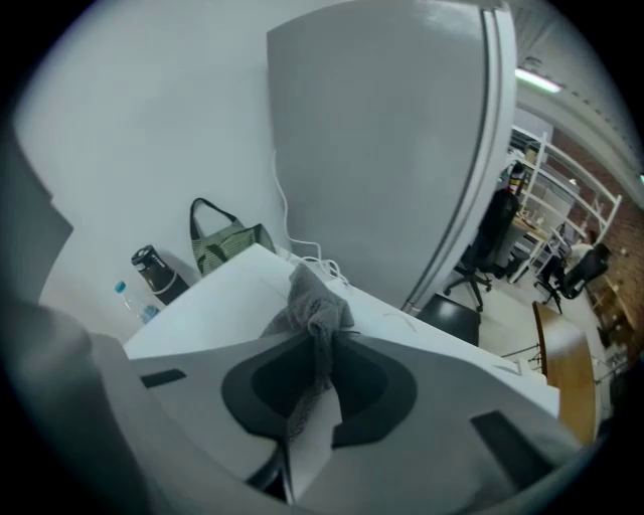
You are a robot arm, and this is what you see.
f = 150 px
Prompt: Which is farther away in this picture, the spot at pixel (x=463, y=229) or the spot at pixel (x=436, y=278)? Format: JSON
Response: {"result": "spot at pixel (x=436, y=278)"}

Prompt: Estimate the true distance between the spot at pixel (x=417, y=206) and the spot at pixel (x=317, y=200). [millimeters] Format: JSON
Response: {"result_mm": 276}

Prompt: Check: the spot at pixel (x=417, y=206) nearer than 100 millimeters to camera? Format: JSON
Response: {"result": false}

